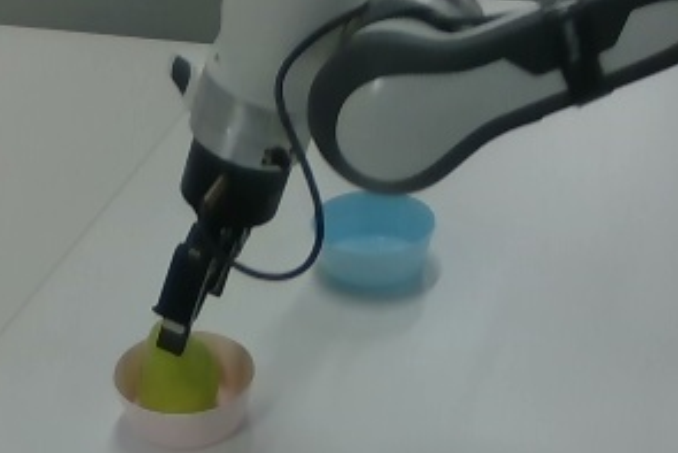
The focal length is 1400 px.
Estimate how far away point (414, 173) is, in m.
0.845
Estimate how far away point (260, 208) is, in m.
0.997
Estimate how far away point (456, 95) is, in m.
0.816
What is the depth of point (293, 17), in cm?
89.1
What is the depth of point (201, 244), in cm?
100.3
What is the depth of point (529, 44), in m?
0.800
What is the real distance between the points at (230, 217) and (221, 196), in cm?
1.7
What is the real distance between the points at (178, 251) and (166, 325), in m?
0.073
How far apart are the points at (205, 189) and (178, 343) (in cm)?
12.5
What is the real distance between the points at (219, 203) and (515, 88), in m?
0.251
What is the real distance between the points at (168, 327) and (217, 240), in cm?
7.9
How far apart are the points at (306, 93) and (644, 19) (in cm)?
23.4
